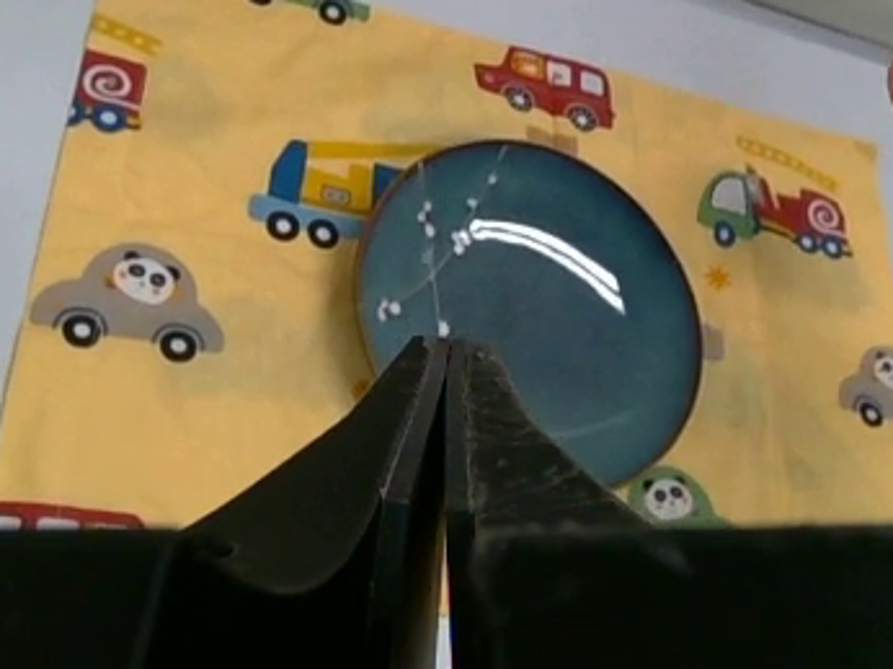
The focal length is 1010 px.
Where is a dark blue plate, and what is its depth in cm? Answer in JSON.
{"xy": [509, 246], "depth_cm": 59.7}
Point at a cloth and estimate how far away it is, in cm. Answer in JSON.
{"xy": [251, 104], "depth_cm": 57.5}
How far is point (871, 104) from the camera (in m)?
0.799
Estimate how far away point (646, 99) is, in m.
0.700
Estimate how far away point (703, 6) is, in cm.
76.8
